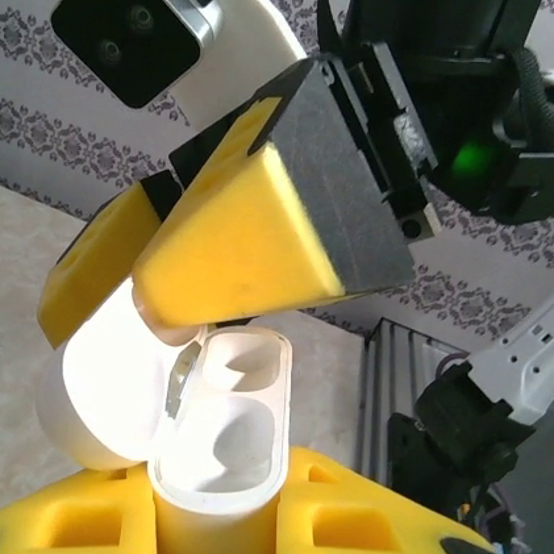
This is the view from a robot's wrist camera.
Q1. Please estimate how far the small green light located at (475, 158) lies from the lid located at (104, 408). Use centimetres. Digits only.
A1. 21.9

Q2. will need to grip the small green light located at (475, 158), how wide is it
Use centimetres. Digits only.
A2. 1.7

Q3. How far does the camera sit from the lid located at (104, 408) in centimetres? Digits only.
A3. 7.3

